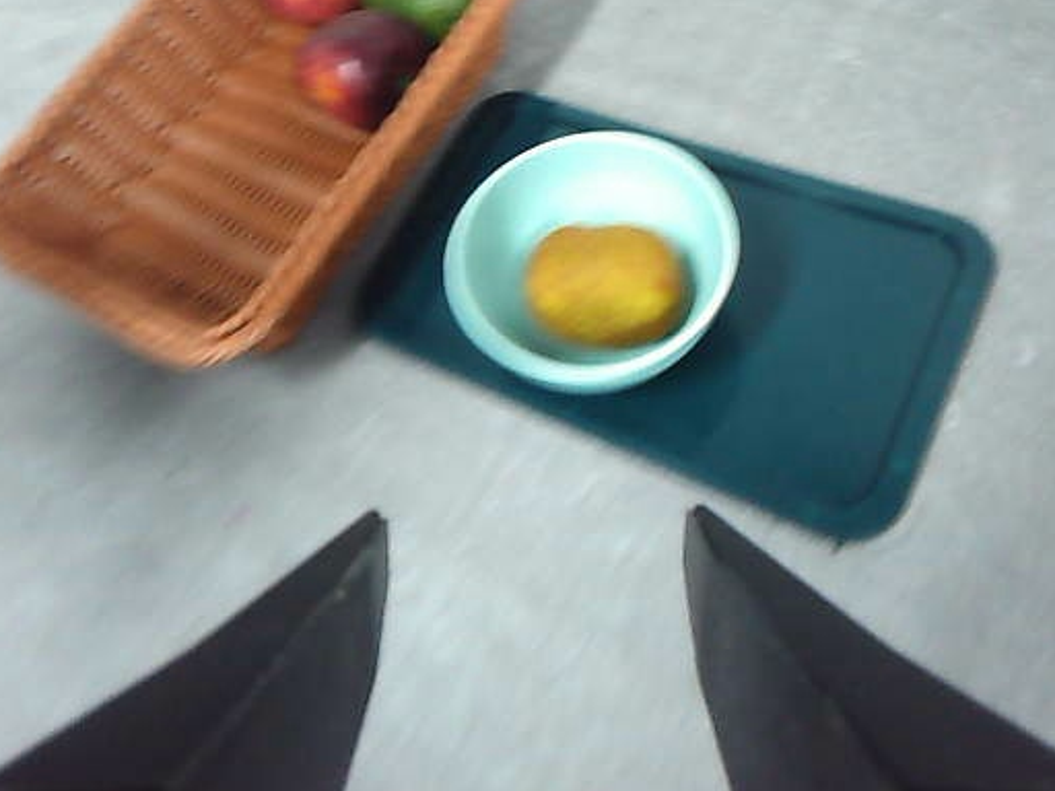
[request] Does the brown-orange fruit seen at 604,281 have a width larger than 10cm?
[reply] No.
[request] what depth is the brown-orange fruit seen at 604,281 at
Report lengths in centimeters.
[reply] Around 39.6cm.
